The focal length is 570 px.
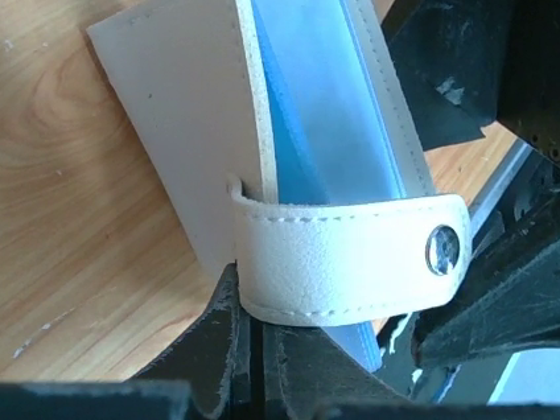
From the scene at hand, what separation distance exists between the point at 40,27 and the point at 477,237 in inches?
11.10

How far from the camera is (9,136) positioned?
0.477 feet

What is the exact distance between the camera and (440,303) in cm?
11.1

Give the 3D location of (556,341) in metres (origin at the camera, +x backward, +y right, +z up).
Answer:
(-0.130, 0.062, -0.030)

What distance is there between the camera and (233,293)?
0.119m

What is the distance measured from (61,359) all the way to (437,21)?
14.7 centimetres

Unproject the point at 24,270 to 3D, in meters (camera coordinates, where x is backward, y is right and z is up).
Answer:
(-0.151, -0.069, -0.016)

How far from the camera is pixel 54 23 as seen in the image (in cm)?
15.2

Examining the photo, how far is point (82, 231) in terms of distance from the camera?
0.162 metres

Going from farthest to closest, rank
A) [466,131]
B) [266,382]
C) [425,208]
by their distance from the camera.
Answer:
[466,131], [425,208], [266,382]

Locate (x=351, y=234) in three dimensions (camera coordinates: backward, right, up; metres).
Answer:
(-0.101, 0.013, -0.004)

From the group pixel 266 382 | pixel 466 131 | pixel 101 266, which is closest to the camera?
pixel 266 382

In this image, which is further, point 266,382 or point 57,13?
point 57,13

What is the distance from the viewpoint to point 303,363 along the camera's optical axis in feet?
0.282

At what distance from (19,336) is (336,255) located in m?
0.098

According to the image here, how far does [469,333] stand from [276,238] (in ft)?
0.167

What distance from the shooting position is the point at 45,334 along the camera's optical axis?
0.156 metres

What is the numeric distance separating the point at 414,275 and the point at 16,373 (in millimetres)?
110

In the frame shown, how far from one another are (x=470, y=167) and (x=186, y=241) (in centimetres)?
21.0

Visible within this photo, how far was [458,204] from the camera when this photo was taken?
11.3cm

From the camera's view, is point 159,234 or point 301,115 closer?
point 301,115

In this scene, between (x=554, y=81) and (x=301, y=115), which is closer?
(x=301, y=115)

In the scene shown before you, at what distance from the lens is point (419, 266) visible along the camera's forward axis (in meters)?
0.108
